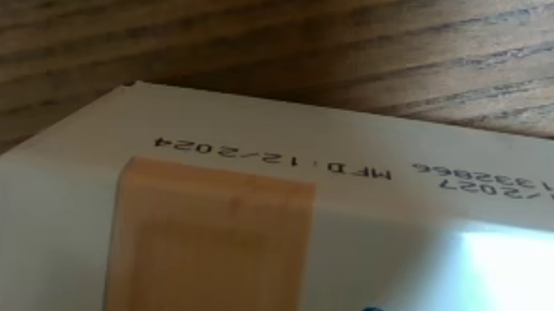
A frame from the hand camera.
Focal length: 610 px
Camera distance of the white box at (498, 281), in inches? Approximately 2.3 in.
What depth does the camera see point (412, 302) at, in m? Approximately 0.059 m.
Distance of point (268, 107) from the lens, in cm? Approximately 8.8 cm.
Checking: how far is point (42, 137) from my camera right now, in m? Approximately 0.068 m.
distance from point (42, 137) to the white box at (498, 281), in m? Approximately 0.049 m.
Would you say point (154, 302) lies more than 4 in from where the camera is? No.
